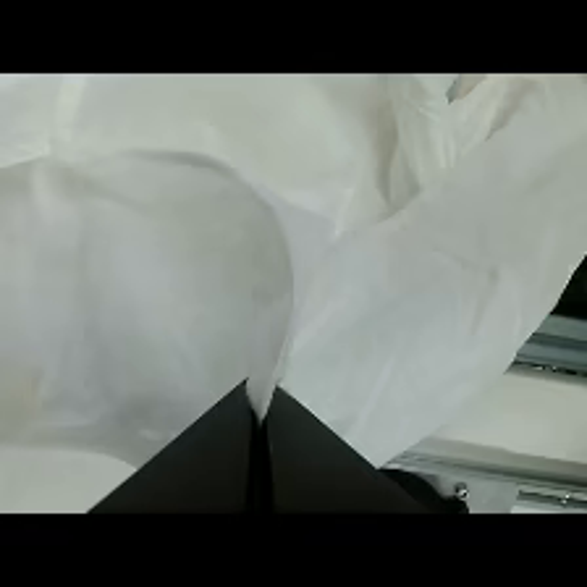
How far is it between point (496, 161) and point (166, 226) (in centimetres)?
18.7

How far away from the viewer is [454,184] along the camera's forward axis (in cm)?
33.4

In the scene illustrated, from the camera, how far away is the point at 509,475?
434 millimetres

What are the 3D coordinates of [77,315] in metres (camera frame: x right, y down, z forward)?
(-0.104, -0.006, 0.353)

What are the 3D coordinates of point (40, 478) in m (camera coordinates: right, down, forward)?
(-0.154, 0.110, 0.434)

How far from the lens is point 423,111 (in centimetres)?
32.2

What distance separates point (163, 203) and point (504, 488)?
312mm

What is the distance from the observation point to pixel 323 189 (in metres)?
0.337

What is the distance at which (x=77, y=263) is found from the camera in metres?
0.343

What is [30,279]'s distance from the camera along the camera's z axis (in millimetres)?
348

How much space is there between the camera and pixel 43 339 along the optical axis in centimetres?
36.2

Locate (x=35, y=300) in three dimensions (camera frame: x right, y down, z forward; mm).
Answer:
(-129, -15, 353)

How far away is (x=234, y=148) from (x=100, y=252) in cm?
9.5

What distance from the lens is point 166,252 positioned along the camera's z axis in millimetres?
340

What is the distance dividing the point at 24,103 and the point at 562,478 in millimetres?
430

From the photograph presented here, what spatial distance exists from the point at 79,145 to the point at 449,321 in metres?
0.229

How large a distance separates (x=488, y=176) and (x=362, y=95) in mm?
83

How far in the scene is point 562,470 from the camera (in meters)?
0.437
